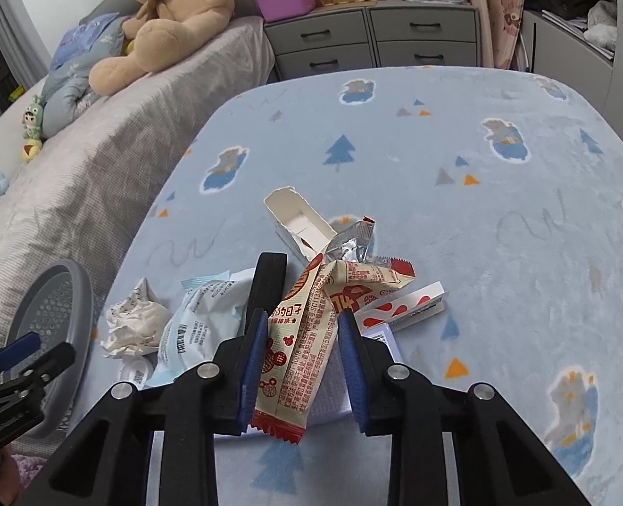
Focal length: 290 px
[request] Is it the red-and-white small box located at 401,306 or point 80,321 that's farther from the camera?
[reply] Point 80,321.
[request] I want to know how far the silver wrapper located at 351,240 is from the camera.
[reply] 148mm.
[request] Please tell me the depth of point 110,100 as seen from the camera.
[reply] 772mm.
